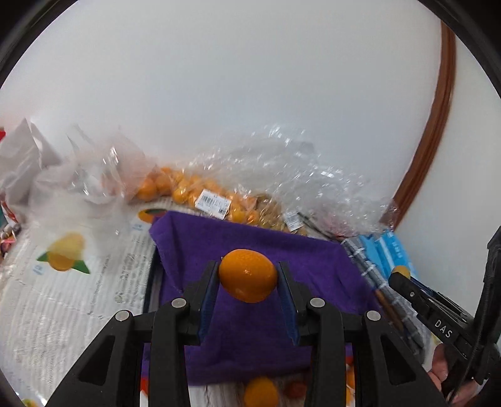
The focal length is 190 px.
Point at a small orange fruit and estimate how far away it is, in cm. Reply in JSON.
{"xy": [247, 274], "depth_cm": 10.4}
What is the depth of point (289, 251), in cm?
32.5
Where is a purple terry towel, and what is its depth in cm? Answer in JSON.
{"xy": [246, 344], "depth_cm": 17.4}
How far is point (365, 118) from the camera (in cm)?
39.5
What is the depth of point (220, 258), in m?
0.27
